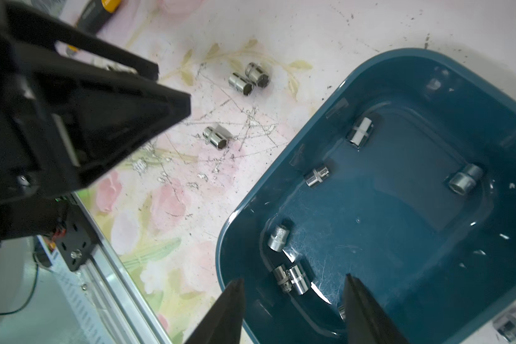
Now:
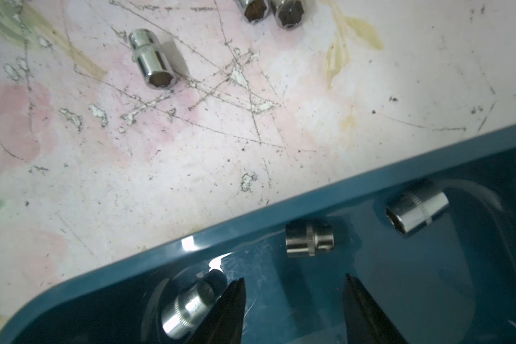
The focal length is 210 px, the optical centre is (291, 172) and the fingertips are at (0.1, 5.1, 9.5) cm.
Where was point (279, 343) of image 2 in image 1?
[328, 236]
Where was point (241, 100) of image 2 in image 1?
[260, 132]
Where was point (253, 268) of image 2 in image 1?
[300, 206]
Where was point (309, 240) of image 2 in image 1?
[316, 175]
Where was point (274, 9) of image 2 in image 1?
[255, 83]
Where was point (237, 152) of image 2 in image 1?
[268, 157]
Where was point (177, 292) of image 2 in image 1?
[270, 234]
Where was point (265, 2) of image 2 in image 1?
[250, 83]
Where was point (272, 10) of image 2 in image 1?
[254, 84]
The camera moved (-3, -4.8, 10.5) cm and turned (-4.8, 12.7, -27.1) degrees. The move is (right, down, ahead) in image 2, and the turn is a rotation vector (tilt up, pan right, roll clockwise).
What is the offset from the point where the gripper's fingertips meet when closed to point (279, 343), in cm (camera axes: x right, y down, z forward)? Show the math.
Same point in image 1: (328, 236)
Lens distortion: small
With the camera's turn undone = (328, 236) rotated by (4.8, -12.7, 27.1) degrees = (254, 217)
Shift in y = 217 - 343 = -126 px
Pixels from centre = 217 - 172 = 45 px
Depth = (focal length * move down - pixels from centre * move ahead) / shift = (210 * (-4.8) - 45 * 10.5) / (-126) = (-1008 - 472.5) / (-126) = -1480.5 / (-126) = 11.8 cm
Right of the camera ~ -0.7 cm
Down from the camera ~ 9.0 cm
From the fingertips = (right, down, depth) - fingertips = (-0.7, 9.0, 11.8) - (0.1, 5.1, 9.5) = (-0.8, 3.9, 2.3) cm
Between the fingers? no
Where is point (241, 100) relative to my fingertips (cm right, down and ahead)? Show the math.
Same point in image 1: (260, 132)
Lens distortion: small, but non-square pixels can throw off triangulation
Depth ~ 13.4 cm
Right of the camera ~ -3.2 cm
Down from the camera ~ -4.2 cm
From the fingertips = (right, down, depth) - fingertips = (-3.2, -4.2, 13.4) - (0.1, 5.1, 9.5) = (-3.3, -9.3, 3.9) cm
Between the fingers? no
